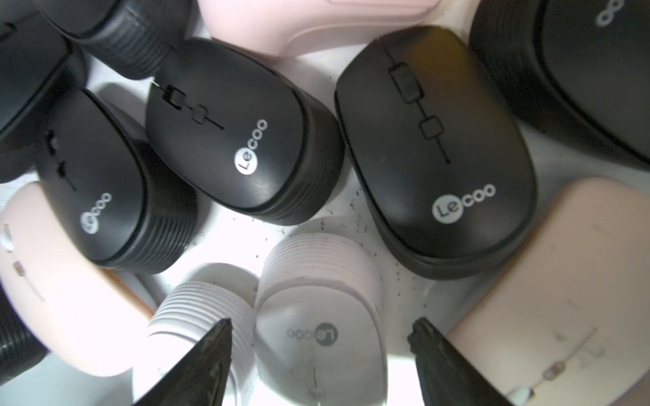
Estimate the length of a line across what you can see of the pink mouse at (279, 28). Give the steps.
Real span ≈ 8.5 cm
Edge pixels: (207, 28), (402, 28)
Span in the image = 402 - 207 = 195 px
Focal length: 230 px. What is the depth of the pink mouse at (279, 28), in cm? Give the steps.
Depth = focal length · real span / span in the image = 230 · 8.5 / 195 = 10.0 cm
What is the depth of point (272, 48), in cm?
10.0
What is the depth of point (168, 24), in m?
0.103
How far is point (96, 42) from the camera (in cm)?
9.9
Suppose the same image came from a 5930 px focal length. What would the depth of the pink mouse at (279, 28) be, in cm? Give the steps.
Depth = focal length · real span / span in the image = 5930 · 8.5 / 195 = 258.5 cm
